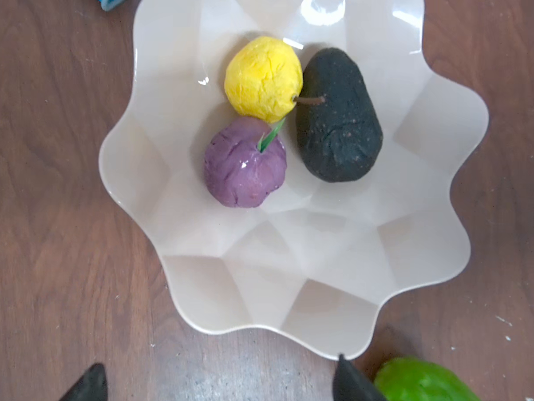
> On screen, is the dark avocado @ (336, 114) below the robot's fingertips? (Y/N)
N
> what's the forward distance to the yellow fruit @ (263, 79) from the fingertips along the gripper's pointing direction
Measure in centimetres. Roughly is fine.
about 16 centimetres
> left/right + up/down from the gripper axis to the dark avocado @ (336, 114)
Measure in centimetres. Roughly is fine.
8 centimetres right, 5 centimetres up
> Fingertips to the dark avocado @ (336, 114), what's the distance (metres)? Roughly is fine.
about 0.17 metres
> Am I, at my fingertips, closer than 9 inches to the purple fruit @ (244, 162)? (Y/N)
Y
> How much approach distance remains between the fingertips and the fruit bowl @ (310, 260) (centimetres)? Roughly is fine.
about 12 centimetres
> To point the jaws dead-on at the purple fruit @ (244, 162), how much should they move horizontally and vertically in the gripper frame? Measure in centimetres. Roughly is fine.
2 centimetres right, 2 centimetres up
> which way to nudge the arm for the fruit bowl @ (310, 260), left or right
right
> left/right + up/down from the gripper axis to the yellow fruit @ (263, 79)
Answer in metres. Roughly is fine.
0.03 metres right, 0.07 metres up
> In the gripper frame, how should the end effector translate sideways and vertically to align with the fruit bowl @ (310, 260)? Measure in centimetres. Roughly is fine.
7 centimetres right, 5 centimetres down
